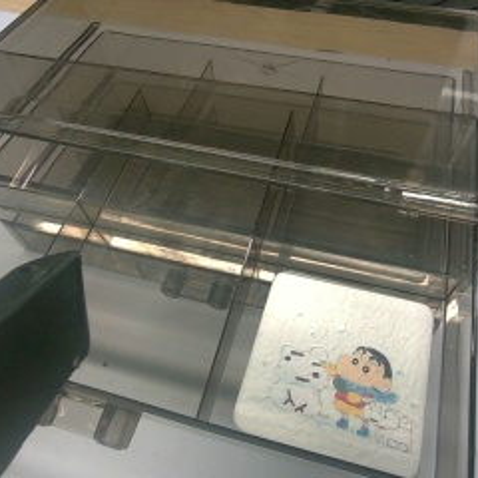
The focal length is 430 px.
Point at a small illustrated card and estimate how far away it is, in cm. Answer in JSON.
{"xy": [335, 379], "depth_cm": 13.7}
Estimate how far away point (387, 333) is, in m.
0.144
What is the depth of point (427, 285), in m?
0.158
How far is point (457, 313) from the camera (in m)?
0.145
